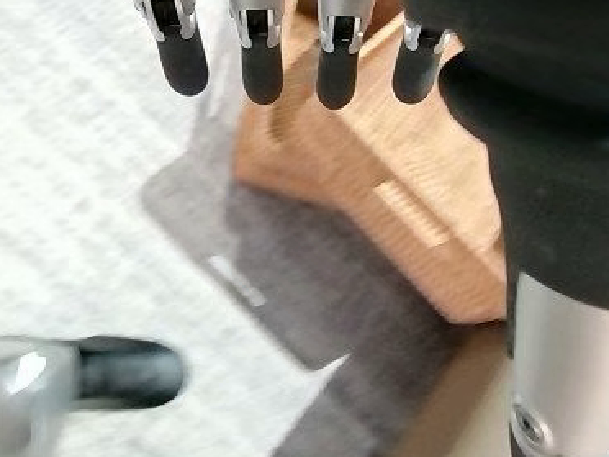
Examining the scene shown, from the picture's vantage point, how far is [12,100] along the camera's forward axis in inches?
20.21

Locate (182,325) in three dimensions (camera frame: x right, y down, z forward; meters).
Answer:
(-0.126, 0.100, 0.532)

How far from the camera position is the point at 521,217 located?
0.070 meters

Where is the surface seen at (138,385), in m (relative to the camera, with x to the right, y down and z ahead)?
(-0.156, 0.147, 0.485)

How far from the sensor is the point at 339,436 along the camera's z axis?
57.0cm

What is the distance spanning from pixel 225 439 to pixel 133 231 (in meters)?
0.231

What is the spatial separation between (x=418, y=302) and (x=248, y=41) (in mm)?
518

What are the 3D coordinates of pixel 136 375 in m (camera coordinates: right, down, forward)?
(-0.158, 0.138, 0.485)

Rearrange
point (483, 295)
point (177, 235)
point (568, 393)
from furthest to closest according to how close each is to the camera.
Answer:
point (177, 235) → point (483, 295) → point (568, 393)

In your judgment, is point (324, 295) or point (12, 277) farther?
point (324, 295)

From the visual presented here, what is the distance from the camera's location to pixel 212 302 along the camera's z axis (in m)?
0.547

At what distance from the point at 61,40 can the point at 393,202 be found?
15.74 inches

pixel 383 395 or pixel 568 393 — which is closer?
pixel 568 393

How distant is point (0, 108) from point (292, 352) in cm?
39.5

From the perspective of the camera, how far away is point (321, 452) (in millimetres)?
561

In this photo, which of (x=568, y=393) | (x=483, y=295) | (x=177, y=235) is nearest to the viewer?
(x=568, y=393)

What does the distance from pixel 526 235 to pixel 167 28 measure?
116 millimetres

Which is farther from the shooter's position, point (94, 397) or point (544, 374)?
point (94, 397)

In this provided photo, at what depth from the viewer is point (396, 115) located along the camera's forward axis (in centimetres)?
53.6

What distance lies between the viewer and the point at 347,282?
1.992 ft

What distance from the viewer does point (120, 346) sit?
19.31 inches

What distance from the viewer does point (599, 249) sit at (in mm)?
65

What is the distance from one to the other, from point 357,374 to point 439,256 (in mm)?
208
